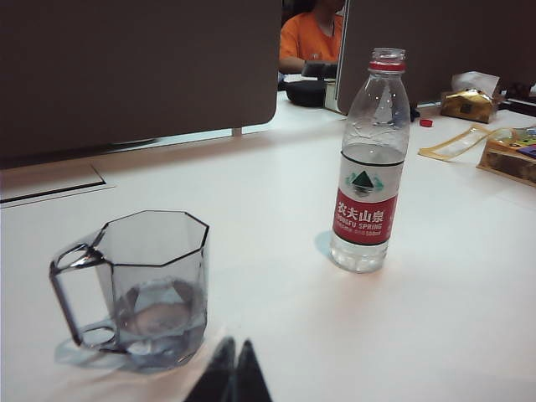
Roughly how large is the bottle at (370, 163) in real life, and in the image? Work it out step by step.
Physical size ≈ 22.6 cm
Endpoints: (350, 269), (393, 48)
Size in the image = √((393 - 350)² + (269 - 48)²) = 225 px
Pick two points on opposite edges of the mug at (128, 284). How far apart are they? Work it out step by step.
Physical size ≈ 10.3 cm
Endpoints: (127, 354), (129, 215)
Size in the image = √((129 - 127)² + (354 - 215)²) = 139 px
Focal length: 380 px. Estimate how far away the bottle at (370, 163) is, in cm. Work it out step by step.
Distance from the camera = focal length · physical size / size in the image = 380 · 22.6 / 225 = 38.2 cm
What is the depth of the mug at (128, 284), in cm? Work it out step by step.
Distance from the camera = focal length · physical size / size in the image = 380 · 10.3 / 139 = 28.2 cm
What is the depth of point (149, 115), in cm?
70.7
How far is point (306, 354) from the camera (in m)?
0.312
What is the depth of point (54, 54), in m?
0.578
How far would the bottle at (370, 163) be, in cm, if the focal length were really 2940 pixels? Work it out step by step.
Distance from the camera = focal length · physical size / size in the image = 2940 · 22.6 / 225 = 295.3 cm
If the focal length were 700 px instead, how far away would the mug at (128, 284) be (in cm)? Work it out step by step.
Distance from the camera = focal length · physical size / size in the image = 700 · 10.3 / 139 = 51.9 cm
